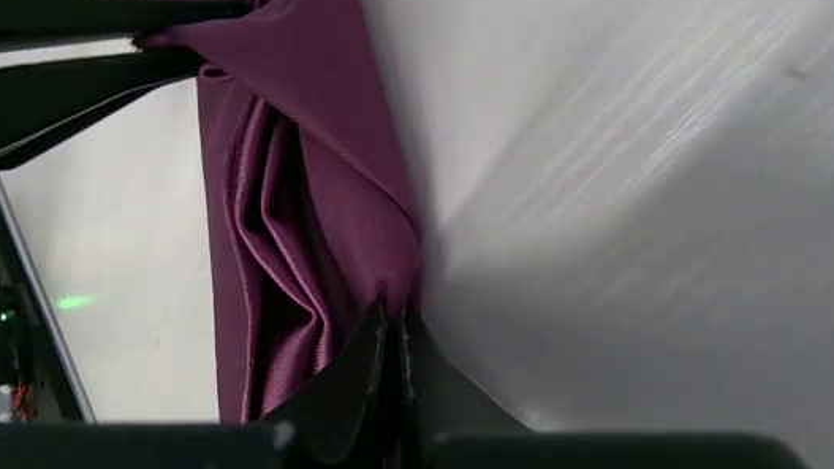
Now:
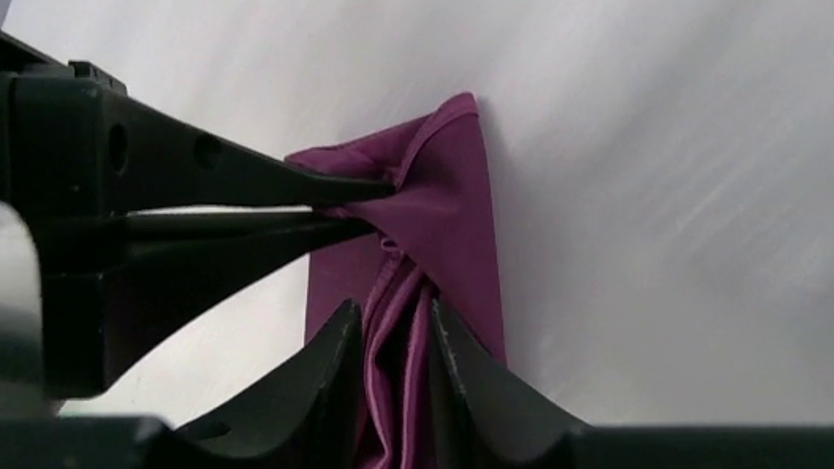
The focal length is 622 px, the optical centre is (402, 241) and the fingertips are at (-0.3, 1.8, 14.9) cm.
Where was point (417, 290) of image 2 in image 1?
[268, 129]
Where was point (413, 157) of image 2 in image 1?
out of view
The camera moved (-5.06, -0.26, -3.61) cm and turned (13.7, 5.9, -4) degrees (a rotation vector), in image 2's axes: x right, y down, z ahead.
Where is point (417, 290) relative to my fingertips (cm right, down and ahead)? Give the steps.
Match in image 1: (268, 129)
Lens distortion: small
Corrected for the turn = (268, 129) rotated by (-13.7, -5.9, 4) degrees = (205, 267)
Disparity in x = 205 − 417 = -212 px
Pixels from centre = 205 − 402 = -197 px
Depth = (focal length × move right − pixels from centre × move ahead) ÷ disparity = (622 × (-5.06) − (-197) × (-3.61)) ÷ (-212) = (-3147.32 − 711.17) ÷ (-212) = -3858.49 ÷ (-212) = 18.2 cm
Right of the camera = (x − centre x) × depth ÷ focal length = (417 − 402) × 18.2 ÷ 622 = 0.4 cm
Down from the camera = (y − centre y) × depth ÷ focal length = (290 − 241) × 18.2 ÷ 622 = 1.4 cm
Offset = (right, down, depth) − fingertips = (0.4, 1.4, 18.2) − (-0.3, 1.8, 14.9) = (0.7, -0.4, 3.3) cm
Between the fingers? no
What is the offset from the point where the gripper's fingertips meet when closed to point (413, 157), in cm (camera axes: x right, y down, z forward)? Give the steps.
Match in image 1: out of view, so can't triangulate
Depth ≈ 19.3 cm
Right of the camera = (x − centre x) × depth ÷ focal length = (413 − 402) × 19.3 ÷ 622 = 0.3 cm
Down from the camera = (y − centre y) × depth ÷ focal length = (157 − 241) × 19.3 ÷ 622 = -2.6 cm
Offset = (right, down, depth) − fingertips = (0.3, -2.6, 19.3) − (-0.3, 1.8, 14.9) = (0.6, -4.4, 4.4) cm
Between the fingers? no
